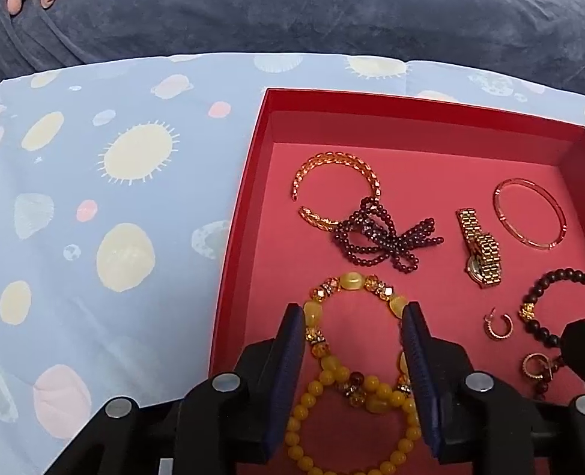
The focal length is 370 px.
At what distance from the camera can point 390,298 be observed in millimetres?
195

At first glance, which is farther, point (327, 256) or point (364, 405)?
point (327, 256)

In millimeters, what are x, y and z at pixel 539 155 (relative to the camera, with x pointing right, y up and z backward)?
(191, 63, -237)

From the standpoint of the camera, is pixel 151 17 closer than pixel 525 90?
No

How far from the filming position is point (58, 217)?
0.241 metres

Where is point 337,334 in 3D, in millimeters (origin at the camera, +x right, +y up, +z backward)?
(23, -51, -191)

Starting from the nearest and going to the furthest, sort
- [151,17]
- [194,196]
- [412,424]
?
[412,424]
[194,196]
[151,17]

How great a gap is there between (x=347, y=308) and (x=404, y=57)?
656 millimetres

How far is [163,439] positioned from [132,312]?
0.146 meters

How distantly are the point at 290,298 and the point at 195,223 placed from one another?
80mm

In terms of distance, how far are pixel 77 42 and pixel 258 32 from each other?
1.451 ft

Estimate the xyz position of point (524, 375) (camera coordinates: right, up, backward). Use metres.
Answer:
(0.127, -0.081, -0.168)

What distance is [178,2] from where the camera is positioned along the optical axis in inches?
24.47

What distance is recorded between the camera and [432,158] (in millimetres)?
249

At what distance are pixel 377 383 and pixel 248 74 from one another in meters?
0.278

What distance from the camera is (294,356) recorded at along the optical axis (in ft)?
0.336

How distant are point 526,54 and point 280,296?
2.536ft

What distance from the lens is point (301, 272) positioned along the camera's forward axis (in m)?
0.210

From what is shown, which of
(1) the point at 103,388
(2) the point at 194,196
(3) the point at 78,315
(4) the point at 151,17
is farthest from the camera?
(4) the point at 151,17

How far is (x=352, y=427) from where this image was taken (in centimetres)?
16.5

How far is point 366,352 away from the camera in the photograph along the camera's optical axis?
0.185 metres

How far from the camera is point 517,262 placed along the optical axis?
8.06 inches

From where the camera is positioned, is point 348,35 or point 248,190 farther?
point 348,35
